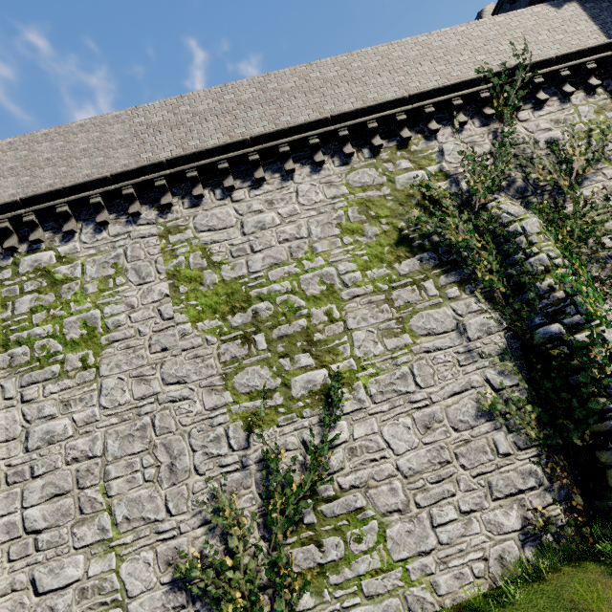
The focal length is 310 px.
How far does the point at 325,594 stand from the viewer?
22.1ft

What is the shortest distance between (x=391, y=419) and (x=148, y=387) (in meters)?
6.35

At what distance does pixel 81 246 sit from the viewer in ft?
30.4

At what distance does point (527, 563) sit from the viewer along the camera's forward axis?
6832 millimetres

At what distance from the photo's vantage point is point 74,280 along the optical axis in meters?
8.95

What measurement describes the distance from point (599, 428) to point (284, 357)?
7506mm

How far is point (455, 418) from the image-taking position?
7.71m

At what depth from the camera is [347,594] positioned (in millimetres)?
6730

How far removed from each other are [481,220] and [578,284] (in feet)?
9.57

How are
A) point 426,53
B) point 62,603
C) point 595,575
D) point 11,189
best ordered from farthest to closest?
1. point 426,53
2. point 11,189
3. point 62,603
4. point 595,575

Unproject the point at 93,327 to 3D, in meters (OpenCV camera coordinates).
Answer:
(-5.94, 0.60, 8.55)

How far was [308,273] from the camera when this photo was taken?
8.89 metres

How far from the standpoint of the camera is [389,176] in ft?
32.1

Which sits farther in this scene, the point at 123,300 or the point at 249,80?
the point at 249,80

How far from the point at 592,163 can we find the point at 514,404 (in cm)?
789

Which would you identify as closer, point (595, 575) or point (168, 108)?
point (595, 575)

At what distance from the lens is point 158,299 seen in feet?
28.7

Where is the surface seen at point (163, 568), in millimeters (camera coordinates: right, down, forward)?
(-3212, 5938, 6922)

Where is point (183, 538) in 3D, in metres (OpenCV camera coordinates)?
(-2.84, 5.39, 7.08)

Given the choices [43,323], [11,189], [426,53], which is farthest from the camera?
[426,53]

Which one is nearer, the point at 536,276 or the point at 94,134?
the point at 536,276

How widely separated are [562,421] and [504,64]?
1118 centimetres

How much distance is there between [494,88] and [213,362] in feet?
41.6
